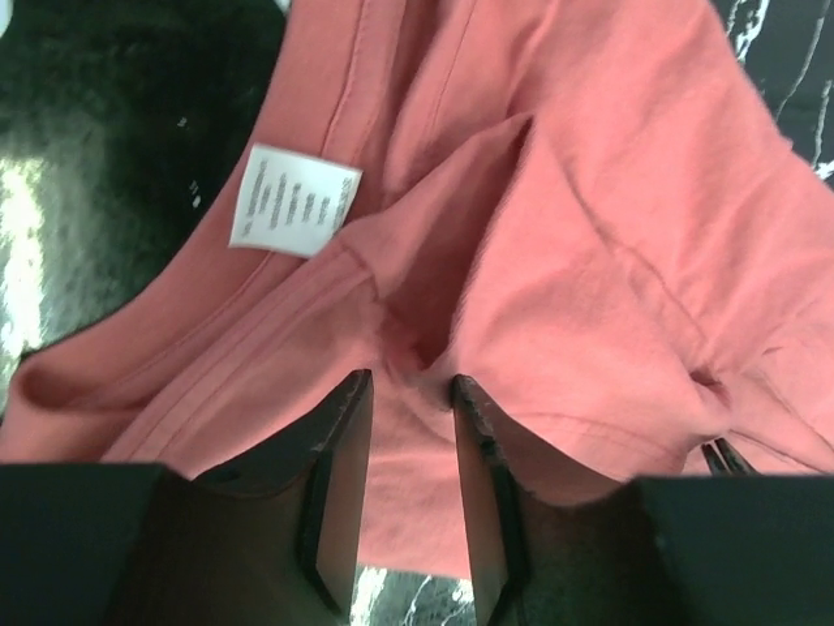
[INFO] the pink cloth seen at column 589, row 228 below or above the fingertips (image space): above
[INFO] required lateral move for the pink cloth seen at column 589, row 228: right
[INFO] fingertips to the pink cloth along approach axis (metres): 0.05
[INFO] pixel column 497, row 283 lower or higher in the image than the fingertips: higher
